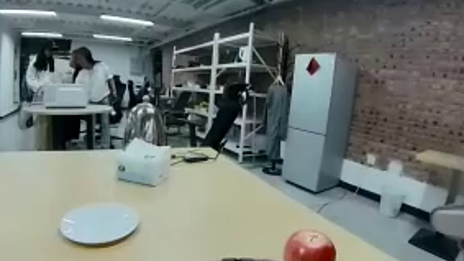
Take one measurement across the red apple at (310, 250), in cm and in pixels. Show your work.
Physical size ~ 7.6 cm
Opposite edges: (285, 243), (336, 257)
Apparent size = sqrt((336 - 285)**2 + (257 - 243)**2) = 53 px
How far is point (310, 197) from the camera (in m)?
2.55
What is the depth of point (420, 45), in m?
2.09
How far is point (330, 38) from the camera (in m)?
2.94
